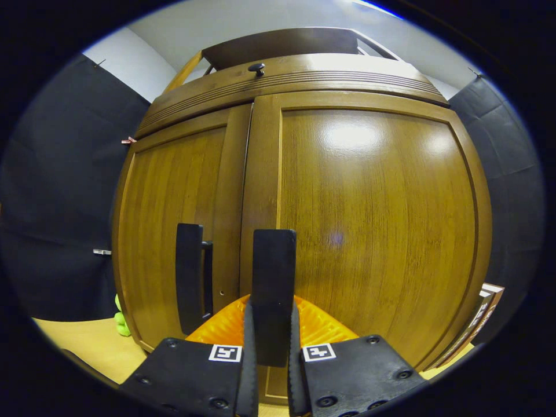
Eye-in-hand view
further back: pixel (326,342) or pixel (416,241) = pixel (416,241)
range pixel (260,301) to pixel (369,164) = 155 millimeters
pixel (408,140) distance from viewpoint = 145 millimeters
